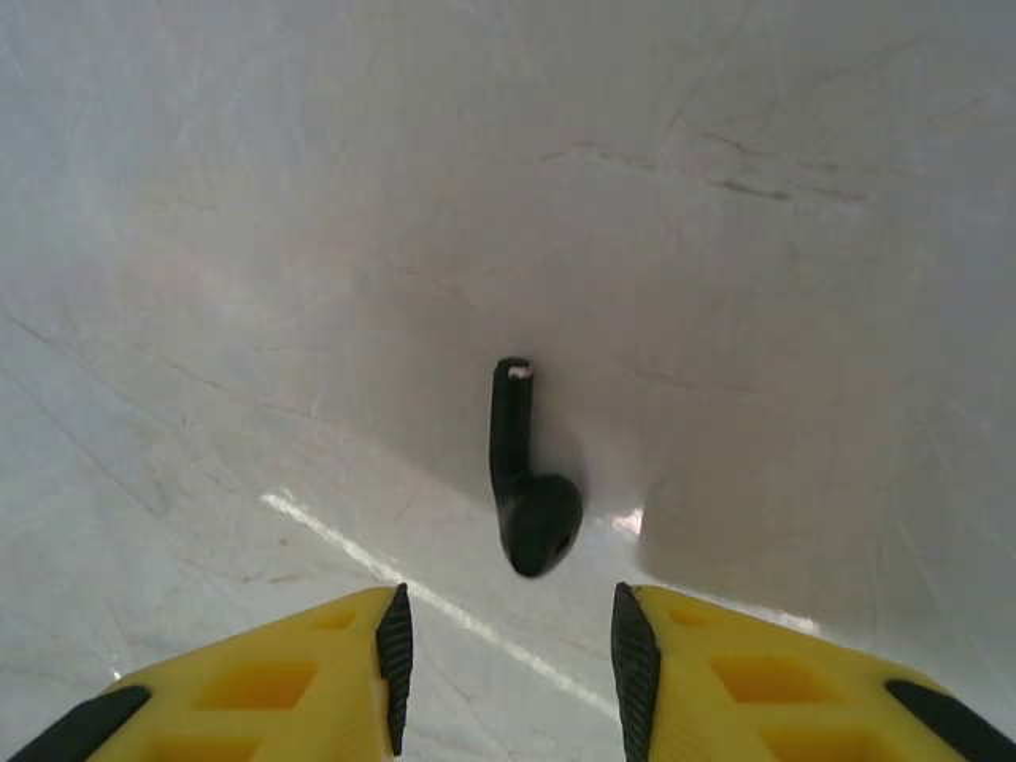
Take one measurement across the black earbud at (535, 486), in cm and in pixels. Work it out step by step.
Physical span ≈ 3.2 cm
Opposite edges: (514, 358), (549, 571)
Span in pixels = sqrt((549 - 514)^2 + (571 - 358)^2) = 216 px
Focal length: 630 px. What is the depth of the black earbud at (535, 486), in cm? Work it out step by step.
Distance from the camera = focal length * physical span / span in pixels = 630 * 3.2 / 216 = 9.3 cm
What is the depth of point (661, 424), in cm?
9.1
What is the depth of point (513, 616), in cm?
11.4
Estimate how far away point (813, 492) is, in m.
0.086
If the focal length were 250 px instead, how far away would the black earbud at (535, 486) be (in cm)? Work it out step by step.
Distance from the camera = focal length * physical span / span in pixels = 250 * 3.2 / 216 = 3.7 cm
